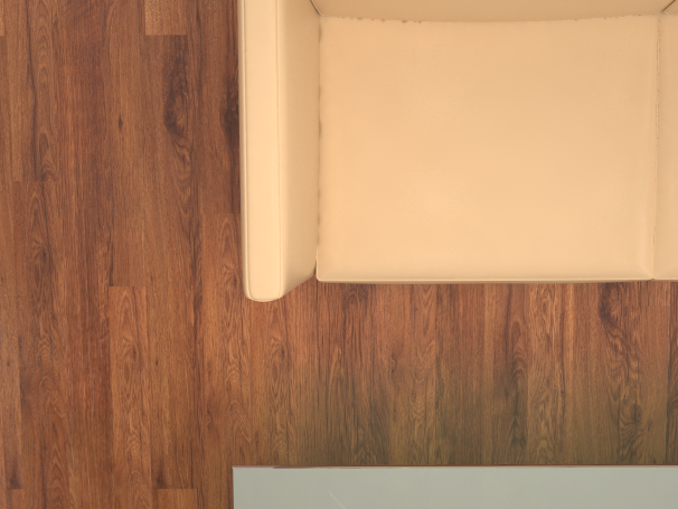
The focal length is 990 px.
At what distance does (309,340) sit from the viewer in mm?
2647

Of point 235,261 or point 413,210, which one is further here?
point 235,261

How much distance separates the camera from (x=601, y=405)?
265cm

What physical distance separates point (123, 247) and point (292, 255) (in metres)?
0.88

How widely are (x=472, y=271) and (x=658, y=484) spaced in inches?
23.9

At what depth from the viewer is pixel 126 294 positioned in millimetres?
2643

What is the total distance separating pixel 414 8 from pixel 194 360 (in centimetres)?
113

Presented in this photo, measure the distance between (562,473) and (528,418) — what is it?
0.56m

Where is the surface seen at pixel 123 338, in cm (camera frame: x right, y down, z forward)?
(-58, 23, 265)

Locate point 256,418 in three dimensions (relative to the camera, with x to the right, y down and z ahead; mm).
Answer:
(-223, 446, 2661)

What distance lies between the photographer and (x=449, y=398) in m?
2.65

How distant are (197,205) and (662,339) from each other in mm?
1294

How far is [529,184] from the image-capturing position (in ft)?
7.18

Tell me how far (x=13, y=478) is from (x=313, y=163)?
128 cm

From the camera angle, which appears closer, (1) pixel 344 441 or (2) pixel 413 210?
(2) pixel 413 210

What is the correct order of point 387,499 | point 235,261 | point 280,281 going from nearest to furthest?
point 280,281, point 387,499, point 235,261

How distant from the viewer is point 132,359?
2654mm

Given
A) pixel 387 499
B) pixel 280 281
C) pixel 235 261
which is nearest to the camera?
pixel 280 281

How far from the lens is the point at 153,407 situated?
266 cm

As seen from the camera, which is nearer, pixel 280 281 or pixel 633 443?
pixel 280 281

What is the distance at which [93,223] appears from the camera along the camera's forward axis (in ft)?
8.63

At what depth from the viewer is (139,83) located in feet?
8.54

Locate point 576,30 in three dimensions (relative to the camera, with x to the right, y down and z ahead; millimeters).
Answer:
(522, -490, 2191)
